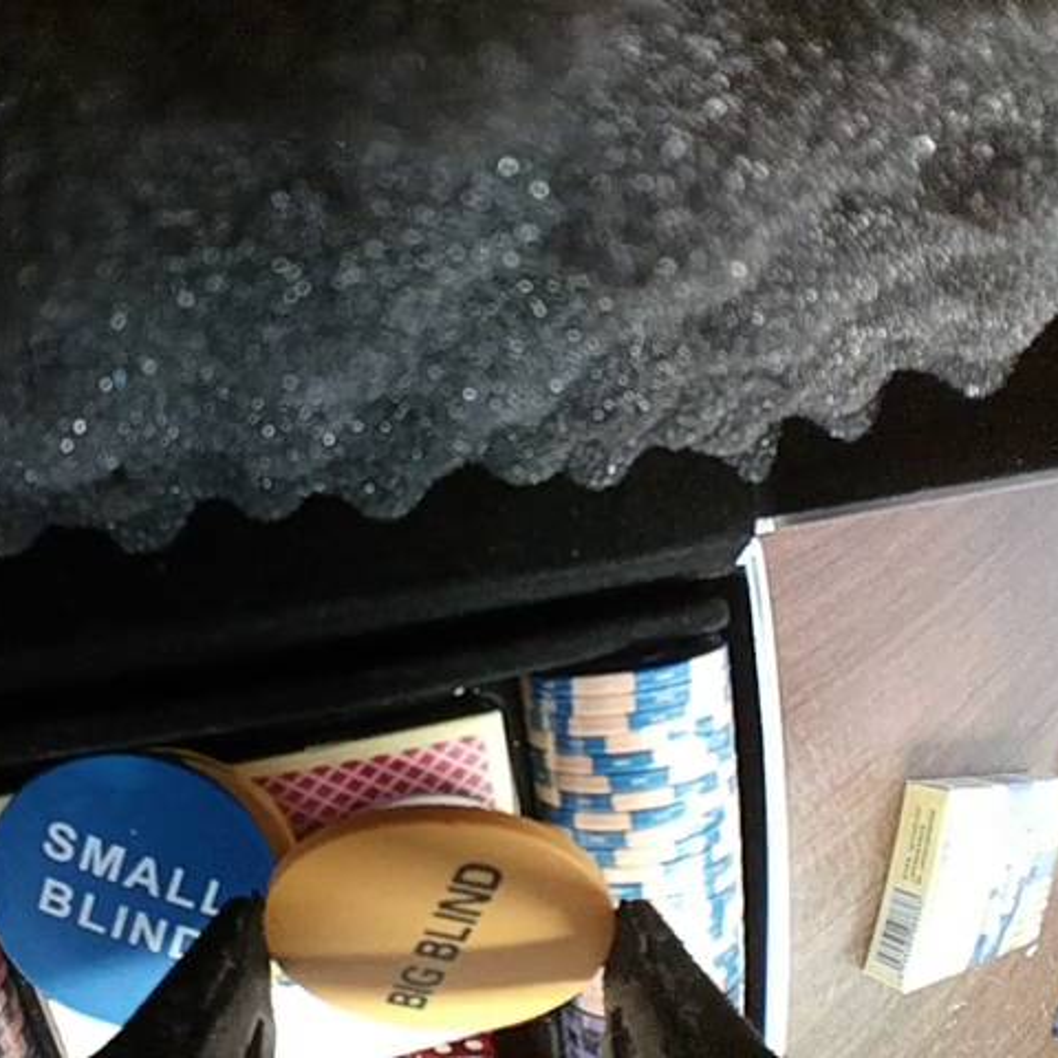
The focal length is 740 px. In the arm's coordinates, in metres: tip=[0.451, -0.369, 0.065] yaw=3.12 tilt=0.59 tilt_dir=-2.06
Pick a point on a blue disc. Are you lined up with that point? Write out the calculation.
Blue disc: pixel (117, 854)
Where the gripper would land: (436, 935)
Error right in the image ≈ -0.044 m
Error up in the image ≈ 0.007 m
Image right, in the arm's axes = (cos(yaw), sin(yaw)) = (cos(3.12), sin(3.12)) = (-1.000, 0.022)
Image up, in the arm's axes = (-sin(yaw), cos(yaw)) = (-0.022, -1.000)
Move = error right * image right + error up * image up = -0.044 * (-1.000, 0.022) + 0.007 * (-0.022, -1.000) = (0.044, -0.008) m
Target = tip + move = (0.451, -0.369) + (0.044, -0.008) = (0.495, -0.377) m
Distance to move = sqrt(0.044^2 + (-0.008)^2) = 0.045 m
Lined up (within 0.02 m)? 0.045 >= 0.02, so no
